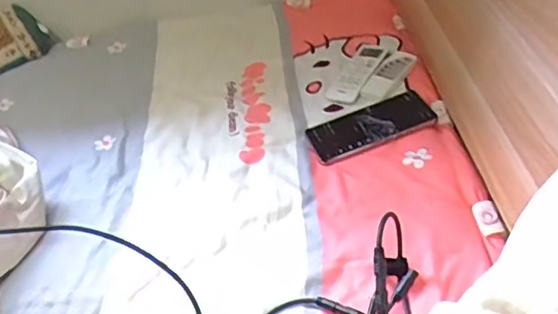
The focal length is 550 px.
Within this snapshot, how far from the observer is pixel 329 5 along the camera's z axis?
3.514ft

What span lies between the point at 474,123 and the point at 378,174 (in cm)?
13.0

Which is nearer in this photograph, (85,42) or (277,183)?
(277,183)

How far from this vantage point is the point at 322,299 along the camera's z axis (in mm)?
544

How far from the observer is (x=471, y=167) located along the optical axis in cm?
65.0

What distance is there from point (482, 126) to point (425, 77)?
0.539 ft

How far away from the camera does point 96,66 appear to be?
100.4 centimetres

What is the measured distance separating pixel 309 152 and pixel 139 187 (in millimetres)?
235

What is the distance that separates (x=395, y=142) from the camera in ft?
2.337

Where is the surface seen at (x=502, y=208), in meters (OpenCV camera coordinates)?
(0.239, 0.055, 0.589)

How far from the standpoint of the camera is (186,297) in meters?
0.554

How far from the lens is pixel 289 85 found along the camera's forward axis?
2.831ft

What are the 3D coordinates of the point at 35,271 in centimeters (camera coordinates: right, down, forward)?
(-28.8, 13.5, 65.3)

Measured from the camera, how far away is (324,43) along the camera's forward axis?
89.8 cm

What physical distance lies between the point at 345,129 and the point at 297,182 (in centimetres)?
10.9

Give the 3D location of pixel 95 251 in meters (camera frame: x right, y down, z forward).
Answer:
(-0.218, 0.113, 0.656)

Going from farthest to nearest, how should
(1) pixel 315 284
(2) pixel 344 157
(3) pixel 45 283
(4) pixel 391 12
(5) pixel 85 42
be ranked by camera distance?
(5) pixel 85 42, (4) pixel 391 12, (2) pixel 344 157, (3) pixel 45 283, (1) pixel 315 284

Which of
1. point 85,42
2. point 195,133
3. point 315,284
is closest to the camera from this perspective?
point 315,284

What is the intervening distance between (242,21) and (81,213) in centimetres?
51.3

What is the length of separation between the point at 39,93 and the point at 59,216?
0.335 meters

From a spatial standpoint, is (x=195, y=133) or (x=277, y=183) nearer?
(x=277, y=183)

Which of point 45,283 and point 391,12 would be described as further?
point 391,12

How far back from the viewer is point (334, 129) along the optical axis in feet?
2.472
